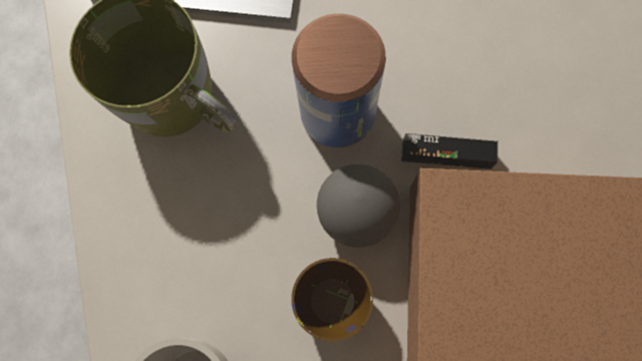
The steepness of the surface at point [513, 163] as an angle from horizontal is 0°.
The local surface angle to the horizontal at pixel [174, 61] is 0°.
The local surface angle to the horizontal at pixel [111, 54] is 84°.
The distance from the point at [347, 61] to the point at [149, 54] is 8.6 in.
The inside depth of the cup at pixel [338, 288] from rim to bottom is 1.7 in.
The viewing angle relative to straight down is 13°.
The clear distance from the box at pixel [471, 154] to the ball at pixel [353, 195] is 1.1 in.
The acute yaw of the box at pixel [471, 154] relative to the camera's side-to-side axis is 5°.
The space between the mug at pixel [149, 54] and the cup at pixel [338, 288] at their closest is 4.9 in.
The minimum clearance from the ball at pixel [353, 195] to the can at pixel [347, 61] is 1.0 in.
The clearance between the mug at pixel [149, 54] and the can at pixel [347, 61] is 2.1 in.
